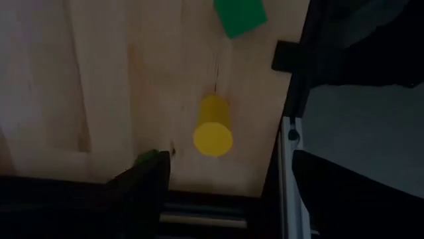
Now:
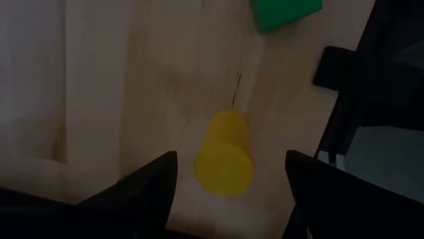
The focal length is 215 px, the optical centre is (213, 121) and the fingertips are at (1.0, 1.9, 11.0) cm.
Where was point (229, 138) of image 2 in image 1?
[214, 119]
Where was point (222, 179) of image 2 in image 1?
[213, 146]
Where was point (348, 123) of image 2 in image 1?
[301, 93]
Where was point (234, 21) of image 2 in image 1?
[208, 29]
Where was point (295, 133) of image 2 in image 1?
[264, 106]
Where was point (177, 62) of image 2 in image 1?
[168, 64]
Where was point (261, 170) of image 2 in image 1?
[241, 136]
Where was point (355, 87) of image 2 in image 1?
[302, 69]
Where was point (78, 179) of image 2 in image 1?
[102, 163]
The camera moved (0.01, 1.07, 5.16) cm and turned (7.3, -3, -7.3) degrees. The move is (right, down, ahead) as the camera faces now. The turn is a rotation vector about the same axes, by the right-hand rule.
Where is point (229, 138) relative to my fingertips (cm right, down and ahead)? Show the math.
Match in image 1: (214, 119)
Lens distortion: small
With the camera's turn undone = (214, 119) rotated by (-7.3, 3, 7.3) degrees = (224, 147)
Disparity in y = 147 - 138 = 9 px, too small to triangulate
Depth ≈ 10.3 cm
Right of the camera = (x - centre x) × depth / focal length = (229 - 213) × 10.3 / 215 = 0.8 cm
Down from the camera = (y - centre y) × depth / focal length = (138 - 121) × 10.3 / 215 = 0.8 cm
Offset = (right, down, depth) - fingertips = (0.8, 0.8, 10.3) - (1.0, 1.9, 11.0) = (-0.2, -1.1, -0.7) cm
Between the fingers? maybe
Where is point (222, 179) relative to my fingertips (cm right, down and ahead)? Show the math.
Match in image 1: (213, 146)
Lens distortion: small
With the camera's turn undone = (213, 146) rotated by (-7.3, 3, 7.3) degrees = (219, 175)
Disparity in y = 175 - 179 = -4 px, too small to triangulate
Depth ≈ 10.3 cm
Right of the camera = (x - centre x) × depth / focal length = (222 - 213) × 10.3 / 215 = 0.4 cm
Down from the camera = (y - centre y) × depth / focal length = (179 - 121) × 10.3 / 215 = 2.8 cm
Offset = (right, down, depth) - fingertips = (0.4, 2.8, 10.3) - (1.0, 1.9, 11.0) = (-0.6, 0.9, -0.7) cm
Between the fingers? yes
